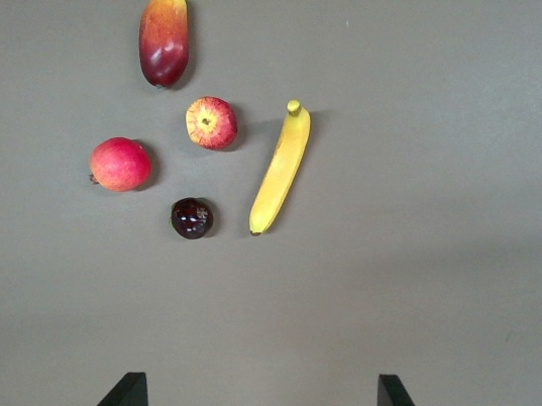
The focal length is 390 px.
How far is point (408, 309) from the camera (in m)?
0.611
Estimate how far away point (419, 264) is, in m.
0.597
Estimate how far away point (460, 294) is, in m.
0.602
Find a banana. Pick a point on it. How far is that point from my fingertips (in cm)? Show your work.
Where the fingertips would meet: at (262, 394), depth ≈ 16.4 cm
Banana: at (282, 167), depth ≈ 54.2 cm
Ahead = object depth - fingertip depth = 54.2 - 16.4 = 37.8 cm
Right of the fingertips ≈ 0.4 cm
Down from the fingertips ≈ -17.2 cm
Straight-line distance = sqrt(ahead^2 + right^2 + down^2) = sqrt(37.8^2 + 0.4^2 + (-17.2)^2) = 41.5 cm
